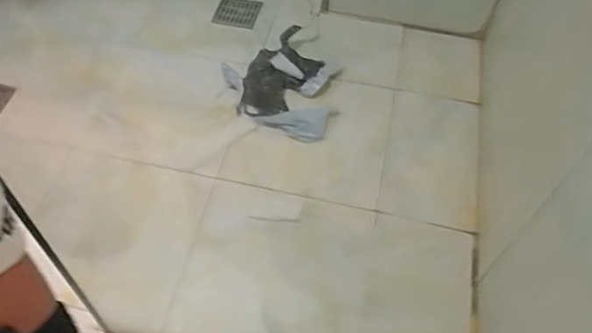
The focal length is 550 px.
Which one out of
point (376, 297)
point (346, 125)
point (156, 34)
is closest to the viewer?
point (376, 297)

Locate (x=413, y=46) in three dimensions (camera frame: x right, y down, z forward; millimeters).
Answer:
(256, -263, 1208)

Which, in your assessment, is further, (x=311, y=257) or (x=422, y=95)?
(x=422, y=95)

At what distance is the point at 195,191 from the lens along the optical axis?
3.311 ft

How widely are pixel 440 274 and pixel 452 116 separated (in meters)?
0.339

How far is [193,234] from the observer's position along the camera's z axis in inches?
37.65

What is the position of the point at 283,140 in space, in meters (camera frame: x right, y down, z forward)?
(-0.025, -0.051, 1.068)

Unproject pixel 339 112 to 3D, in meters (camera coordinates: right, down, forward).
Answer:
(0.085, -0.109, 1.092)

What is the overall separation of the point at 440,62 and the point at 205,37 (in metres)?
0.530

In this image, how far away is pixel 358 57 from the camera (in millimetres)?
1225

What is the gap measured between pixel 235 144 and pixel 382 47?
0.417m

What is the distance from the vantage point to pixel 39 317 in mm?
242

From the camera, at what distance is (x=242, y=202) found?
0.994 m

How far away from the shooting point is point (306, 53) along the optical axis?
1217mm

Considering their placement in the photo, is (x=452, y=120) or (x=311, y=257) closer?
(x=311, y=257)

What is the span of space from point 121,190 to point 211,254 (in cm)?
22.4

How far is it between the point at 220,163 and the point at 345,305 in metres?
0.352

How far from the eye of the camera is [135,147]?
41.61 inches

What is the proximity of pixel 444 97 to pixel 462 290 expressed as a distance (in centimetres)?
41.4

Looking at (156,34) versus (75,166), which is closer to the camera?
(75,166)

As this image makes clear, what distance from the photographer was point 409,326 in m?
0.863

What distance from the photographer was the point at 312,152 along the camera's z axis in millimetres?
1051

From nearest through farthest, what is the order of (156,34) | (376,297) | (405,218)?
(376,297)
(405,218)
(156,34)
